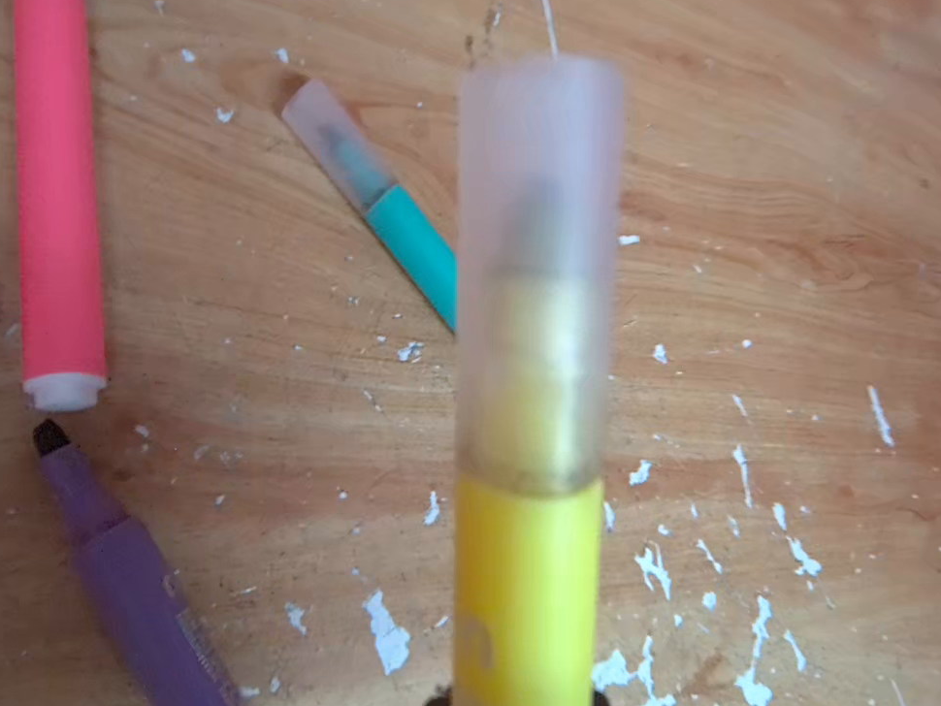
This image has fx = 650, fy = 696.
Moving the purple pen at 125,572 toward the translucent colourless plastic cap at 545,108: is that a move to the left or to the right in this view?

right

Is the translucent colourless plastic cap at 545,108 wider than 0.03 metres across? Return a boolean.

False

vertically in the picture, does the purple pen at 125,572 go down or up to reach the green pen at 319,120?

up

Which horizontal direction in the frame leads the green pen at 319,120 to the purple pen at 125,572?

left

